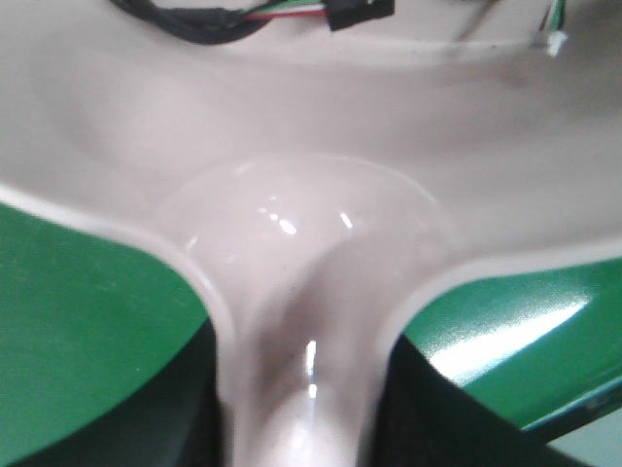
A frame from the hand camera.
The surface at (36, 165) nearer to the lens than the surface at (476, 430)?
A: No B: Yes

A

From the surface at (69, 441), how far is the surface at (72, 400)?
A: 0.317 metres B: 0.463 metres C: 0.217 metres

C

How far are the surface at (36, 165) and the surface at (369, 400) from each other?
A: 0.067 metres B: 0.097 metres C: 0.047 metres D: 0.140 metres

B

Report the depth value at the surface at (69, 441).
A: 0.106 metres B: 0.061 metres

B

Seen from the camera, which is farther off, the surface at (511, 104) or the surface at (369, 400)?
A: the surface at (511, 104) B: the surface at (369, 400)

A

Depth reading at the surface at (72, 400)?
A: 0.492 metres B: 0.249 metres

B

Say the depth of the surface at (372, 246).
A: 0.062 metres B: 0.125 metres

B

